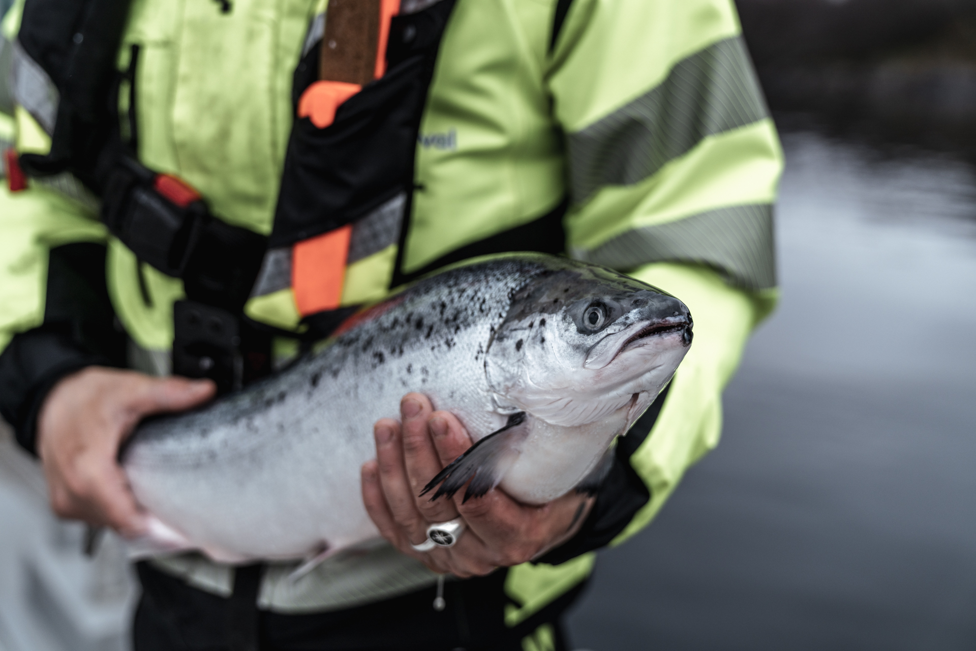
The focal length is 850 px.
gripper opening for the black buckle @ (151, 219) (m):
0.06
